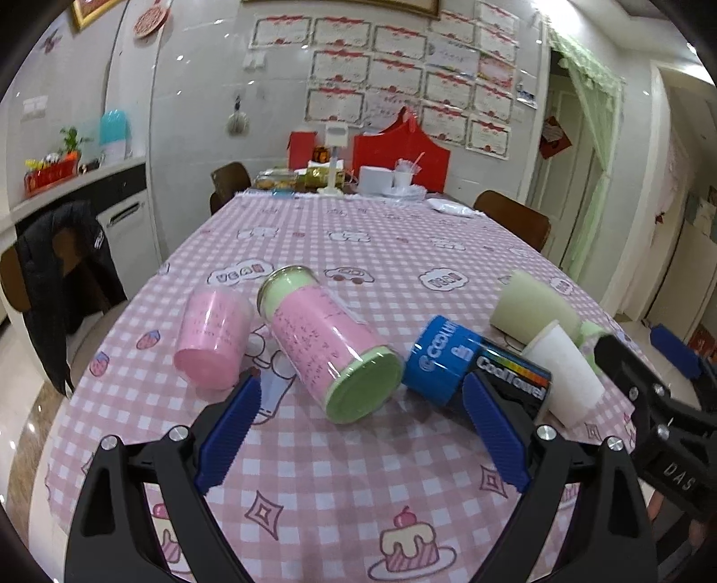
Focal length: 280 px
Question: Hey, can you tell me if the pink jar is narrower than 3 centimetres? Answer in JSON.
Answer: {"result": false}

Question: in the frame, does the pink jar sit left or right of the pink cup? Answer in JSON.
Answer: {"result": "right"}

